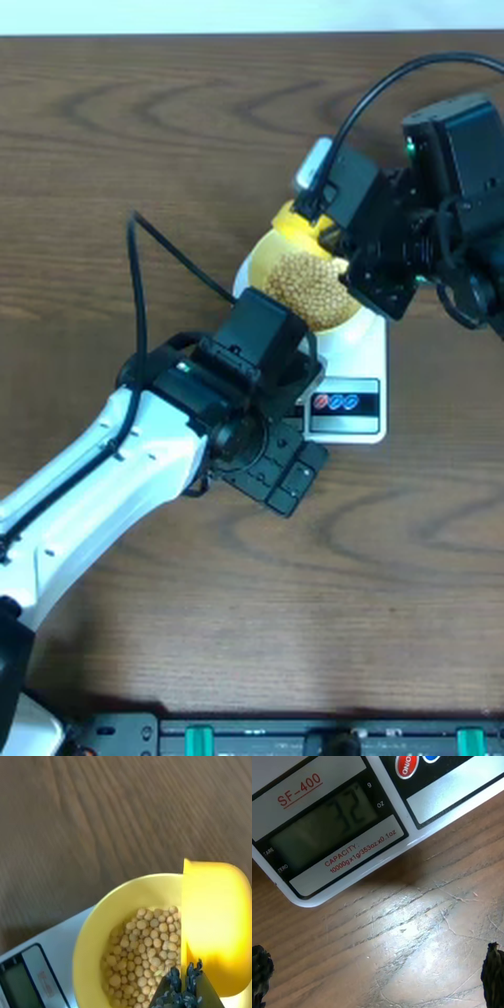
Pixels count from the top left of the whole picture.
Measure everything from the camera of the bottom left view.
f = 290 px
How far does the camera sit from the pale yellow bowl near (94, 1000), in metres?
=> 0.190 m
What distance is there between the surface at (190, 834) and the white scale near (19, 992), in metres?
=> 0.214 m
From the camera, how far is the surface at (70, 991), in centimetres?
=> 23.4 cm
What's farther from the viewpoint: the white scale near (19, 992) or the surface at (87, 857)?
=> the surface at (87, 857)
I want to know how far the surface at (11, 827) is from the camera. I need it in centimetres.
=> 31.6 cm
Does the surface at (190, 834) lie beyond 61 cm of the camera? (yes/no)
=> no
